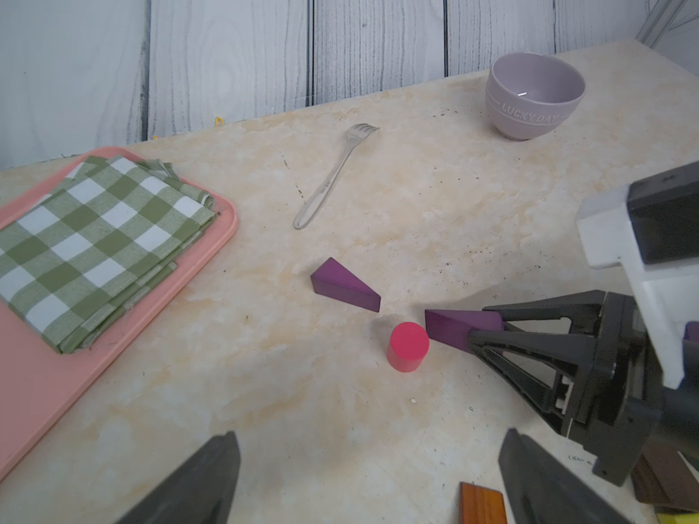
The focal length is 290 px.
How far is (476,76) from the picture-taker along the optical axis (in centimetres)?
48.9

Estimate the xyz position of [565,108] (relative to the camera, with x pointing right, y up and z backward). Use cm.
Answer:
(24.7, 16.3, -33.2)

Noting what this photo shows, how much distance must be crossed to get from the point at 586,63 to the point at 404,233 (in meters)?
0.515

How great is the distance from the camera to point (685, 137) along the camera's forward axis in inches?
16.07

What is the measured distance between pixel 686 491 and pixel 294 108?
1.779 feet

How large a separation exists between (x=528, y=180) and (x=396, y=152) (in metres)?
0.165

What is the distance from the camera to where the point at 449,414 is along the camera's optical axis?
0.217 meters

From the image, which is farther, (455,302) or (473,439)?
(455,302)

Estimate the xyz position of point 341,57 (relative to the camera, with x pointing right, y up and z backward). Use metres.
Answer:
(-0.010, 0.272, -0.434)

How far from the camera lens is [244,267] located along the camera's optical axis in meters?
0.290

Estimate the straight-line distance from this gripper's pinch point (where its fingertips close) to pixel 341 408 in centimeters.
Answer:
13.9

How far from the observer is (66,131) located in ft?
1.219

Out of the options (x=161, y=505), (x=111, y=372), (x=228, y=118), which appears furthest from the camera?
(x=228, y=118)

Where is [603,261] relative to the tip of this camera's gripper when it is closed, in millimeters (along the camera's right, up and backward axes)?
(109, 55, -34)

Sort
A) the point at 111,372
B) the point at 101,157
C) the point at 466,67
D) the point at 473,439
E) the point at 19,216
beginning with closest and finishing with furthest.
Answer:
the point at 473,439, the point at 111,372, the point at 19,216, the point at 101,157, the point at 466,67

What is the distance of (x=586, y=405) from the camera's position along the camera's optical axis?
146mm

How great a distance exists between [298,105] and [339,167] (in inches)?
6.29

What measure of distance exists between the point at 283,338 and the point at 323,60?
0.372m

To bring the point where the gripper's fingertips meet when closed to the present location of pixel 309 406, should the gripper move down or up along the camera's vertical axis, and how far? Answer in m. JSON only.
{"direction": "down", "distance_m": 0.050}

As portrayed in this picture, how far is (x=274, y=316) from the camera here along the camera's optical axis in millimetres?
263

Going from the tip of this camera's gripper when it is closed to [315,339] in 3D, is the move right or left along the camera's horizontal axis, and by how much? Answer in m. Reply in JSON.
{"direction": "left", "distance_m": 0.033}

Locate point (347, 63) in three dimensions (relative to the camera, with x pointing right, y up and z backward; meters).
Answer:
(-0.002, 0.269, -0.442)

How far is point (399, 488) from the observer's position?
0.634ft

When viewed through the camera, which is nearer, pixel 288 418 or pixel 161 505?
pixel 161 505

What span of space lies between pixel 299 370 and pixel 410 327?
9.6 cm

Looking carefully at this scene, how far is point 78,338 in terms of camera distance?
9.36 inches
